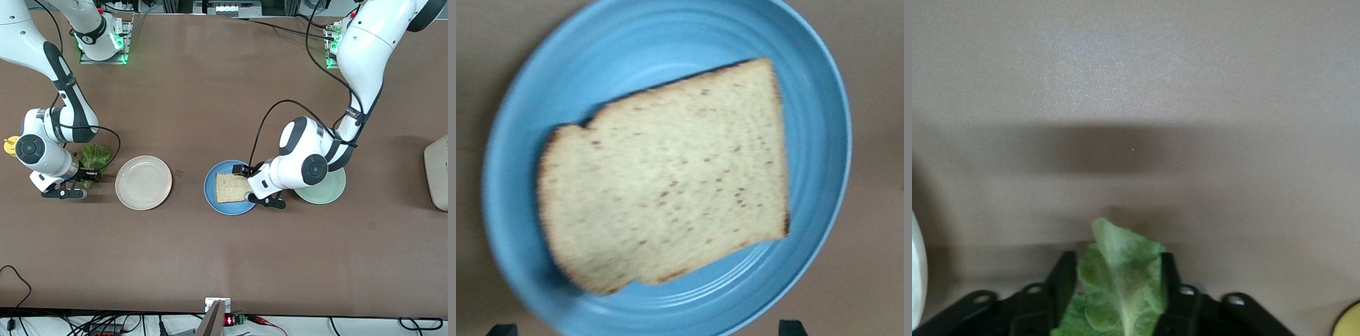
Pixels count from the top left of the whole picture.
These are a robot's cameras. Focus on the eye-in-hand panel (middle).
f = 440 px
Q: Does the bread slice at 666,176 stretch wider than 20 centimeters? (yes/no)
A: no
